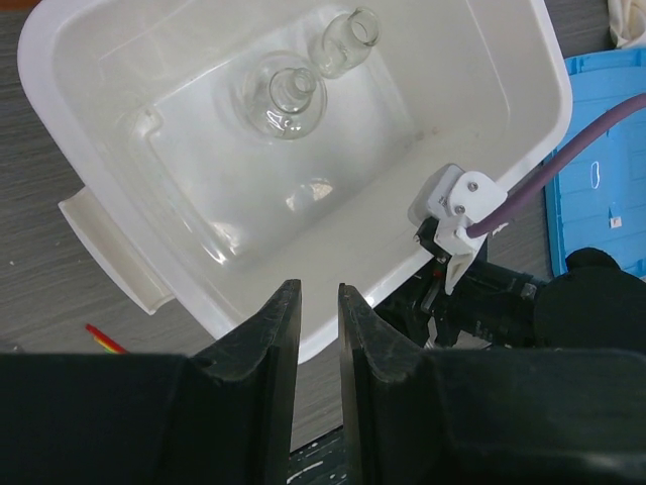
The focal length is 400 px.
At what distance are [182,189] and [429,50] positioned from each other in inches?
10.69

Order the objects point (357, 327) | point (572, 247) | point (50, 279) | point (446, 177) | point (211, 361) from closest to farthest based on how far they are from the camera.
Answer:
point (211, 361) → point (357, 327) → point (446, 177) → point (50, 279) → point (572, 247)

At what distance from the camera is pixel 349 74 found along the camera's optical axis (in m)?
0.43

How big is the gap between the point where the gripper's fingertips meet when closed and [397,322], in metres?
0.17

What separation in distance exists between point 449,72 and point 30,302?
16.99 inches

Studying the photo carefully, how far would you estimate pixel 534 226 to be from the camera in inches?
22.03

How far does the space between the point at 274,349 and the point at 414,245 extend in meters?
0.23

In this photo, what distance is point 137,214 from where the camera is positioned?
21.3 cm

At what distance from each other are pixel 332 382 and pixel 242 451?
413mm

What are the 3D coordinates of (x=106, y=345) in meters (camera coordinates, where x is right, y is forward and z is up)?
(-0.199, 0.360, -0.092)

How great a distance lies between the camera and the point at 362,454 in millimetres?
73

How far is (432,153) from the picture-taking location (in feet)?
1.40

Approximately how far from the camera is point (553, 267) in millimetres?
576

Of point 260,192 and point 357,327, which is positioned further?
point 260,192

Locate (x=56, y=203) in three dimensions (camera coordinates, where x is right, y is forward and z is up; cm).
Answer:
(-23.1, 33.8, 3.5)

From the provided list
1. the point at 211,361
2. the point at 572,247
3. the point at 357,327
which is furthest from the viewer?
the point at 572,247

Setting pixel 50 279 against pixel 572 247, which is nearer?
pixel 50 279

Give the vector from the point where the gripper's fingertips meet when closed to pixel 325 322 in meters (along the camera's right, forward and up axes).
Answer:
(0.003, 0.118, -0.036)

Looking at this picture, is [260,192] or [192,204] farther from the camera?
[260,192]

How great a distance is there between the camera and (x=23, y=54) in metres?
0.19

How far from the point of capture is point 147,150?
1.176 ft

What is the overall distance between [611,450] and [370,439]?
40 mm

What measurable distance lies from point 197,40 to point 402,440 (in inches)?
14.46

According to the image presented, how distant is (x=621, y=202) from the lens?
0.59m

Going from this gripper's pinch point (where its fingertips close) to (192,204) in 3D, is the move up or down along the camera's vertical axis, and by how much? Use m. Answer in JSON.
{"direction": "up", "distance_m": 0.055}

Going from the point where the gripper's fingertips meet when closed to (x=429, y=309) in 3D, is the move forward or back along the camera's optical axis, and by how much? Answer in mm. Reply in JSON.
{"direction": "forward", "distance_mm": 123}

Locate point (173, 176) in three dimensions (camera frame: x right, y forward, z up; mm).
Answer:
(-141, 370, 64)
